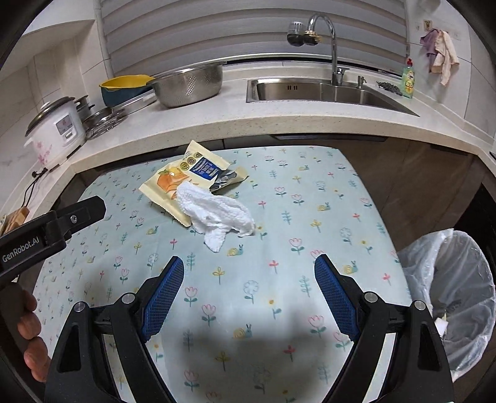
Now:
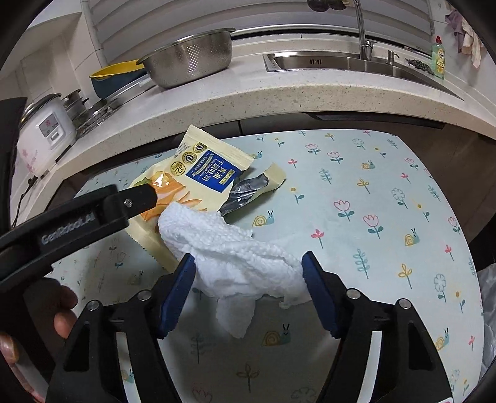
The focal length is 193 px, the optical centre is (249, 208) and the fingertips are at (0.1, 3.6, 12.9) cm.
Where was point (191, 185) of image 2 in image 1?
[192, 176]
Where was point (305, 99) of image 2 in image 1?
[267, 125]
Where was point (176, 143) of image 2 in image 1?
[178, 152]
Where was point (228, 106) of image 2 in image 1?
[216, 129]
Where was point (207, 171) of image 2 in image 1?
[202, 169]
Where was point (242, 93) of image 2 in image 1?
[225, 121]
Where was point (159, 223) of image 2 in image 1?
[176, 190]
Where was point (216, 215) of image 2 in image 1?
[207, 188]
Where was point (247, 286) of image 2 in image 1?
[220, 220]
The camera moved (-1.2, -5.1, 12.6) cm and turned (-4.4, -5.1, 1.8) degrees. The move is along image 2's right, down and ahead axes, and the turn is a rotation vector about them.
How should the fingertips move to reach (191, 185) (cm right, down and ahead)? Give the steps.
In image 1: (192, 176)
Lens distortion: too large to triangulate
Estimated depth ≈ 17.2 cm
Right of the camera ≈ -5.4 cm
Down from the camera ≈ -2.1 cm
From the fingertips = (right, down, depth) - fingertips = (-5.4, -2.1, 17.2) - (0.1, 3.6, 12.9) = (-5.5, -5.7, 4.3) cm
Between the fingers? no
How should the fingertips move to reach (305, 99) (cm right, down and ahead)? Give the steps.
In image 1: (267, 125)
Lens distortion: too large to triangulate
Estimated depth ≈ 21.9 cm
Right of the camera ≈ 7.5 cm
Down from the camera ≈ -14.6 cm
From the fingertips = (right, down, depth) - fingertips = (7.5, -14.6, 21.9) - (0.1, 3.6, 12.9) = (7.4, -18.2, 9.0) cm
Between the fingers? no
